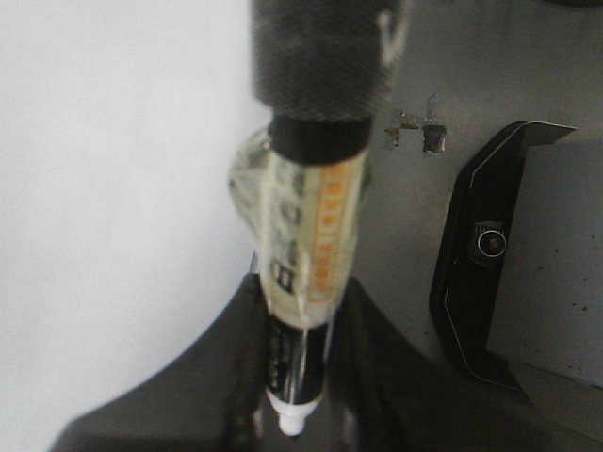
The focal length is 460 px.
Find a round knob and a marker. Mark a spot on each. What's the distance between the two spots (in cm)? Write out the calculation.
Round knob: pixel (491, 244), depth ≈ 84.2 cm
Marker: pixel (306, 273), depth ≈ 9.5 cm
Difference in the image plane ≈ 34.7 cm
Depth difference = 84.2 - 9.5 = 74.7 cm
Straight-line distance = √(difference in the image plane² + depth difference²) = √(34.7² + 74.7²) = 82.4 cm
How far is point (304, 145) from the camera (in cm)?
7.6
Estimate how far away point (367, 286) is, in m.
1.028
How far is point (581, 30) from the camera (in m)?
1.002
